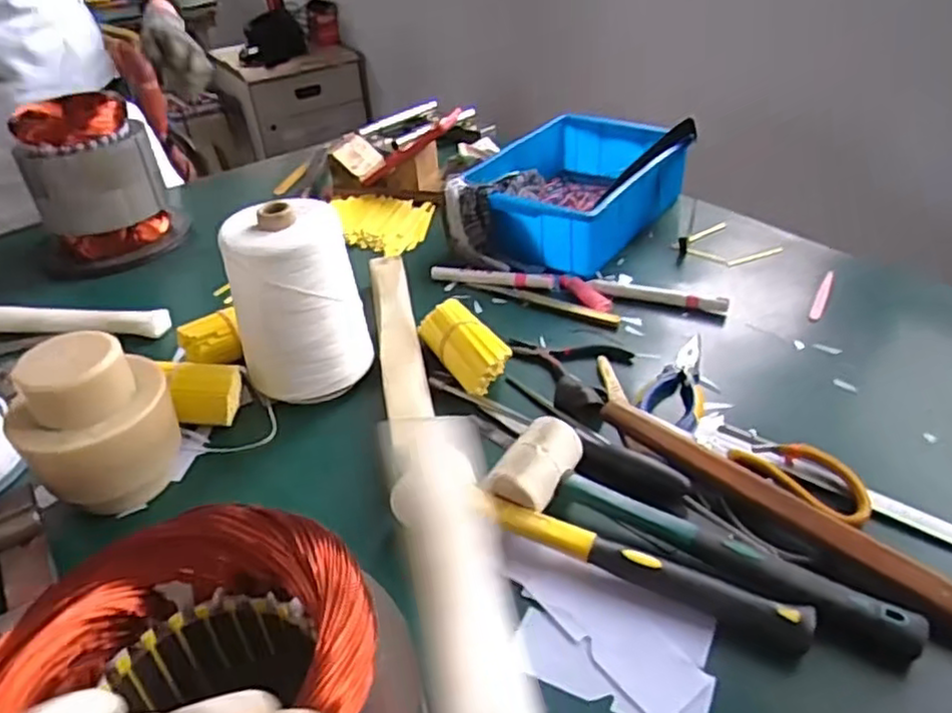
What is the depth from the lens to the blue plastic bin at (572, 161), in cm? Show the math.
Edge pixels: (462, 188), (682, 188)
True size across the view: about 28.2 cm
Size in pixels = 682 - 462 = 220 px
Focal length: about 710 px
Distance = focal length * true size / size in pixels = 710 * 28.2 / 220 = 91.0 cm
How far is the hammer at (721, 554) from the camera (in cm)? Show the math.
Edge pixels: (557, 493), (924, 643)
True size across the view: about 26.8 cm
Size in pixels = sqrt((924 - 557)^2 + (643 - 493)^2) = 396 px
Distance = focal length * true size / size in pixels = 710 * 26.8 / 396 = 48.1 cm
